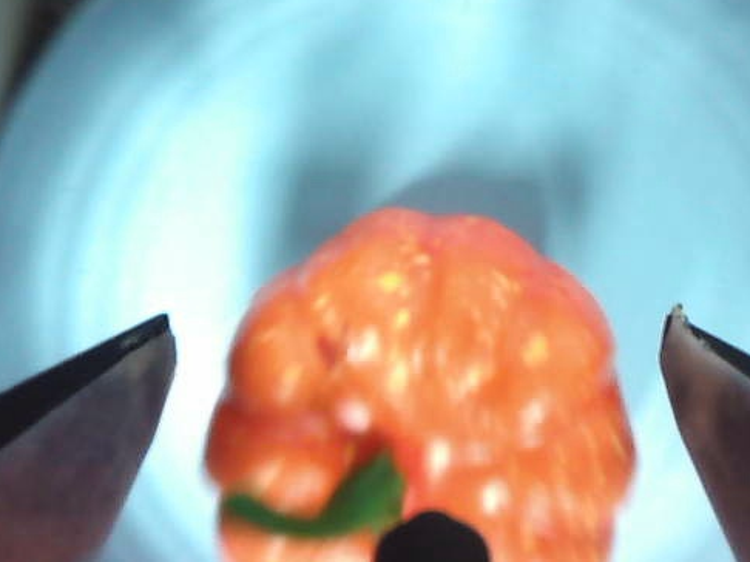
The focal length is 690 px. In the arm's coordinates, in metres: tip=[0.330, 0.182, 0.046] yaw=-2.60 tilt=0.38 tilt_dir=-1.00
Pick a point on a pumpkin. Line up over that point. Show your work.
Pumpkin: pixel (434, 402)
Spot straight below the gripper: (420, 333)
Gap right in the picture ≈ 0.003 m
Gap up in the picture ≈ -0.007 m
Picture right, in the arm's axes = (cos(yaw), sin(yaw)) = (cos(-2.60), sin(-2.60)) = (-0.857, -0.516)
Picture up, in the arm's axes = (-sin(yaw), cos(yaw)) = (0.516, -0.857)
Move = gap right * picture right + gap up * picture up = 0.003 * (-0.857, -0.516) + (-0.007) * (0.516, -0.857) = (-0.006, 0.004) m
Goal = tip + move = (0.330, 0.182) + (-0.006, 0.004) = (0.324, 0.186) m
Length of the move = sqrt((-0.006)^2 + 0.004^2) = 0.007 m
Lined up to begin with (within 0.02 m)? 0.007 < 0.02, so yes
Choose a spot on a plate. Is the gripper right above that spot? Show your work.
Plate: pixel (409, 31)
Spot straight below the gripper: (420, 333)
Gap right in the picture ≈ -0.003 m
Gap up in the picture ≈ 0.065 m
Picture right, in the arm's axes = (cos(yaw), sin(yaw)) = (cos(-2.60), sin(-2.60)) = (-0.857, -0.516)
Picture up, in the arm's axes = (-sin(yaw), cos(yaw)) = (0.516, -0.857)
Move = gap right * picture right + gap up * picture up = -0.003 * (-0.857, -0.516) + 0.065 * (0.516, -0.857) = (0.036, -0.054) m
Goal = tip + move = (0.330, 0.182) + (0.036, -0.054) = (0.366, 0.128) m
Length of the move = sqrt(0.036^2 + (-0.054)^2) = 0.065 m
Lined up (within 0.02 m)? 0.065 >= 0.02, so no
